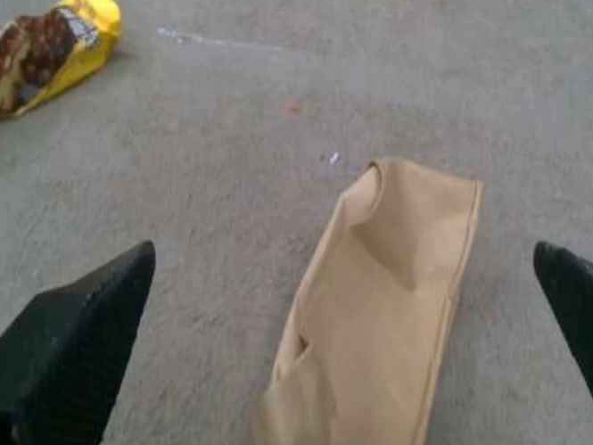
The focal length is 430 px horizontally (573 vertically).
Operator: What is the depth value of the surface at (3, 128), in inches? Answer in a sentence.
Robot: The surface at (3, 128) appears at a camera distance of 14.2 inches.
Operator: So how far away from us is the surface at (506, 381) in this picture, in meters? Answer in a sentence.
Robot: The estimated depth of the surface at (506, 381) from the camera is 0.245 meters.
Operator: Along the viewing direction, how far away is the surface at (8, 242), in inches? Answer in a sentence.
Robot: Along the camera's viewing axis, the surface at (8, 242) is 11.5 inches out.
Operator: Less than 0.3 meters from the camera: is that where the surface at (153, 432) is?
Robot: Yep.
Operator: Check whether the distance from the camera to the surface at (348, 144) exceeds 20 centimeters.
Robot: Yep.
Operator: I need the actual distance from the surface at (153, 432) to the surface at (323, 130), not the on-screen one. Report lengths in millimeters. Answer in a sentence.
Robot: The distance from the surface at (153, 432) to the surface at (323, 130) is 215 millimeters.
